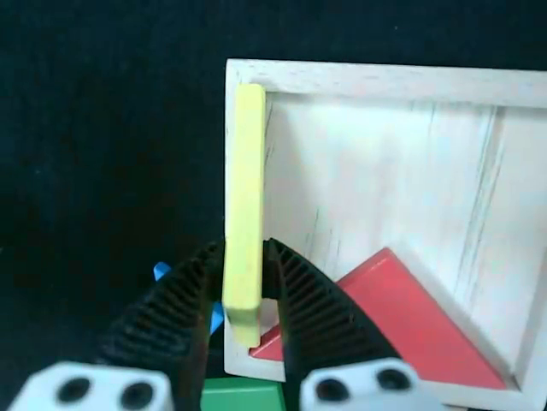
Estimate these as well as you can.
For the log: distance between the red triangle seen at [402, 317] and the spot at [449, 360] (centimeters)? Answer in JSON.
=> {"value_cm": 2.4}
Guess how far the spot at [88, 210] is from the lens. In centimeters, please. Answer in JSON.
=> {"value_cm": 16.1}
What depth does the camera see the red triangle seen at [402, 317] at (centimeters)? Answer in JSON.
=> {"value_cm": 14.3}
